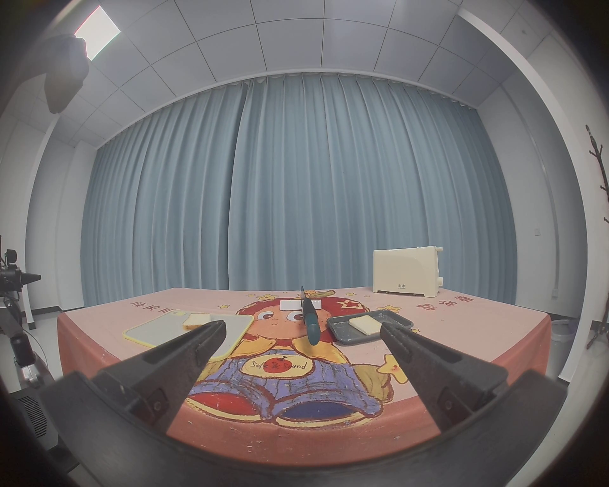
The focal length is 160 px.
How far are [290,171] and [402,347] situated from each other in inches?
50.92

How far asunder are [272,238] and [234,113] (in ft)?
4.213

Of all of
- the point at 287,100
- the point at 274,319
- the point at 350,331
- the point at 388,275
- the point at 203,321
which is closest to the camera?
the point at 350,331

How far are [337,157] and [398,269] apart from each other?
103.0 centimetres

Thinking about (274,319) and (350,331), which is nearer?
(350,331)

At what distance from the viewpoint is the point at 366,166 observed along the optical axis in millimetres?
1181

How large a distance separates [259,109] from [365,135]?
39.27 inches

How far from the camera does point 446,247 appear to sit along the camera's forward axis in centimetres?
112.9

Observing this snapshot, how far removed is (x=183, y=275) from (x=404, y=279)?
4.965ft

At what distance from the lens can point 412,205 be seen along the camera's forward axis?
45.58 inches

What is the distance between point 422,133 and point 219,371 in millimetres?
2022

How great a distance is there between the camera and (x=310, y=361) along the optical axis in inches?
8.10

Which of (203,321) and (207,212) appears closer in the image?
(203,321)

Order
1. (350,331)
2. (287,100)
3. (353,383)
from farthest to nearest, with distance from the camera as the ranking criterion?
(287,100)
(350,331)
(353,383)

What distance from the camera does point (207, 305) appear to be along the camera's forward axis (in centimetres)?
46.2

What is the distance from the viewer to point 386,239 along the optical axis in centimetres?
115.3

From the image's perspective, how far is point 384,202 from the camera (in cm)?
116.4

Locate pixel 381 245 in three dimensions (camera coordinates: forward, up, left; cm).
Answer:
(115.7, -0.8, -56.9)

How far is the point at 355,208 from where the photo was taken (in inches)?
46.05

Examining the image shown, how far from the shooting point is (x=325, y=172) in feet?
3.900

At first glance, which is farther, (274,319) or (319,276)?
(319,276)

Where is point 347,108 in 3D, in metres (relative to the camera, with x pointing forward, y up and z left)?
(1.220, 1.251, -0.388)

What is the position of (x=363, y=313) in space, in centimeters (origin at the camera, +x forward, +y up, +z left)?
(34.2, -15.5, -13.2)
